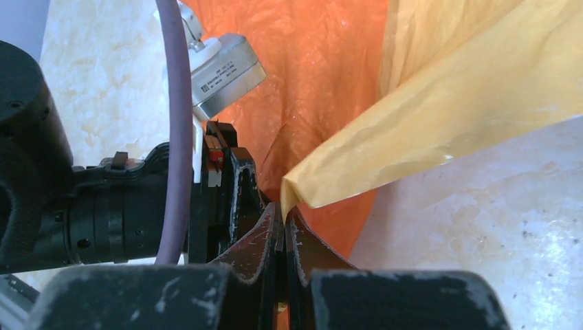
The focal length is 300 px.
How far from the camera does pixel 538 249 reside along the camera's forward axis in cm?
18.8

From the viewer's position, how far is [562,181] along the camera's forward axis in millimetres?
186

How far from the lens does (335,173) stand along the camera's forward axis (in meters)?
0.161

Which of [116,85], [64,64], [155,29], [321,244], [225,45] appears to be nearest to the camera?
[321,244]

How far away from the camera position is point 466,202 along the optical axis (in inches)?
8.24

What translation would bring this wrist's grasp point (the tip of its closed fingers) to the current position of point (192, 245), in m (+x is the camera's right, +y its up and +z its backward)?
(-0.049, -0.022, -0.010)

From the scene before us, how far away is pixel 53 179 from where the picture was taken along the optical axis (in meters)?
0.129

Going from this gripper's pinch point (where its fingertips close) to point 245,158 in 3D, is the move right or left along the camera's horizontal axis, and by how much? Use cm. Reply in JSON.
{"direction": "left", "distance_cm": 2.1}

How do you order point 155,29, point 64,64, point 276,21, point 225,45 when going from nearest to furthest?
point 225,45, point 276,21, point 155,29, point 64,64

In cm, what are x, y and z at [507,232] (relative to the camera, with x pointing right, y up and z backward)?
(14.4, -4.3, -19.7)

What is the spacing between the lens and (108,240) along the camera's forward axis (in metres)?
0.154

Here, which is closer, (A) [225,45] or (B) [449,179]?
(A) [225,45]

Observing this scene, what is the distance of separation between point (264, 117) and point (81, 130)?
359 mm

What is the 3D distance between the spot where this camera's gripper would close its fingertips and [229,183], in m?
0.037

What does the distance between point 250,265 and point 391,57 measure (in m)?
0.207

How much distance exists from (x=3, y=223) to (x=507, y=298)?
280 mm

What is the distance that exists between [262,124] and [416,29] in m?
0.142

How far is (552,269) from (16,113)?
0.917 feet

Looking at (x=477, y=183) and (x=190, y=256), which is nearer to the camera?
(x=190, y=256)

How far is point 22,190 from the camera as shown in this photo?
0.116m

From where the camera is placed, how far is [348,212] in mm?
231

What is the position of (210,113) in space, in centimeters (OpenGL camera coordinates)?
(-4.2, 2.7, -15.2)

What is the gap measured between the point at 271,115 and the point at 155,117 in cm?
19.4

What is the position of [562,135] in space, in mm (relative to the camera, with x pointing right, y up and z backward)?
(174, 20, -188)

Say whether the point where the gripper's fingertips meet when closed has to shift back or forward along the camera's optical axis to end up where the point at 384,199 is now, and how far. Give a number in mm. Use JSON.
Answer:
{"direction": "forward", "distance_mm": 87}

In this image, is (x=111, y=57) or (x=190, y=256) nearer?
(x=190, y=256)

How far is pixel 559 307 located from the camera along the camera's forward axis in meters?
0.180
